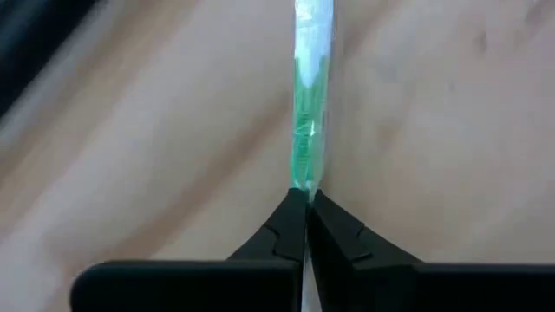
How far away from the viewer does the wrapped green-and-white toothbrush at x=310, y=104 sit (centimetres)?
10.1 centimetres

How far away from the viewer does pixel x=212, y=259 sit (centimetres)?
11.0 centimetres

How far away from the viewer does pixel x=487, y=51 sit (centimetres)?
9.7 centimetres

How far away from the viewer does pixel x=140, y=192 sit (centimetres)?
11.2 centimetres

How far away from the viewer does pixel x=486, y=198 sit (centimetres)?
9.9 centimetres

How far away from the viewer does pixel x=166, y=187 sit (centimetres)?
11.1 centimetres

